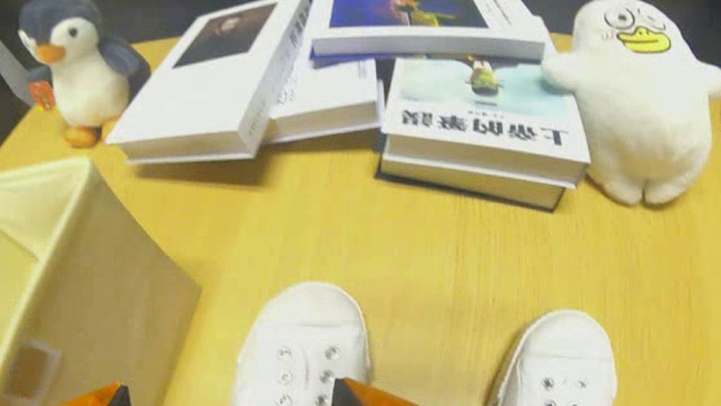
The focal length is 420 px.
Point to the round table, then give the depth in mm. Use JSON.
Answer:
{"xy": [424, 256], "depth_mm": 344}

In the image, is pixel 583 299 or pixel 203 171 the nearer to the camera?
pixel 583 299

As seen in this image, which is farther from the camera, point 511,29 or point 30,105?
point 30,105

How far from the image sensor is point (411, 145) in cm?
34.5

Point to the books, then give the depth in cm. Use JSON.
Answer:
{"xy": [372, 82], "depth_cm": 38.1}

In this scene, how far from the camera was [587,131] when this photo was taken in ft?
1.123

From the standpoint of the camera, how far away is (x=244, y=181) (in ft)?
1.345

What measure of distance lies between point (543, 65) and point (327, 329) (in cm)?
31.7

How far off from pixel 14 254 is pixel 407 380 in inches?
14.93

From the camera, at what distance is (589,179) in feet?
1.256

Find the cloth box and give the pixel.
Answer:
(10, 320)

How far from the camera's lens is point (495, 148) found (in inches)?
12.69

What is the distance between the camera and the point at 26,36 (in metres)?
0.337

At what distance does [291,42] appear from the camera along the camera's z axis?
432 millimetres

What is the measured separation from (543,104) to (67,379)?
42.1 centimetres

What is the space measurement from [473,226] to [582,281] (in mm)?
112

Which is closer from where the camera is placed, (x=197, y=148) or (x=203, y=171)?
(x=197, y=148)

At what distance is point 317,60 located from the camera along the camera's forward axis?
426 mm

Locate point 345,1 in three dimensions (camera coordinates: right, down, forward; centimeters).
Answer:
(-0.1, -26.4, 44.2)

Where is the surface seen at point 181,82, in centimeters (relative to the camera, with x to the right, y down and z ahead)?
(-18.3, -15.2, 40.7)
